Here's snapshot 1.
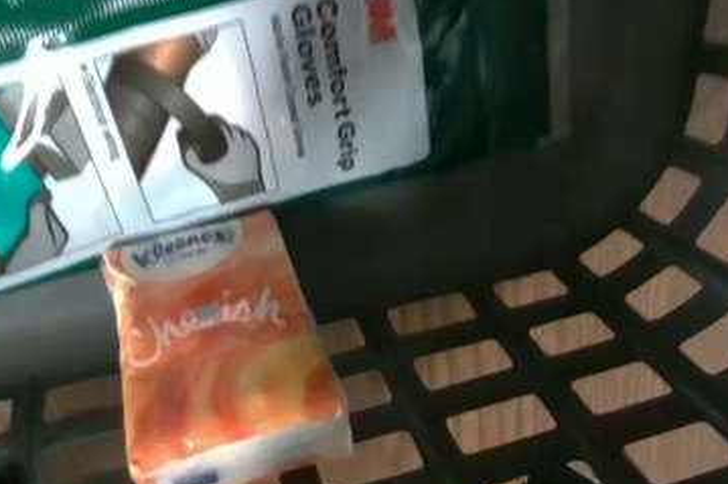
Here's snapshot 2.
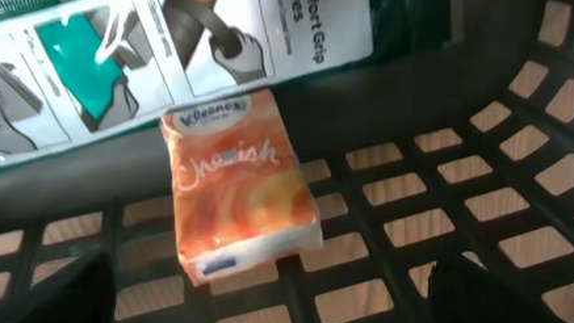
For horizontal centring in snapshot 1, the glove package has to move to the right.
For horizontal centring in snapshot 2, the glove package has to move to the right.
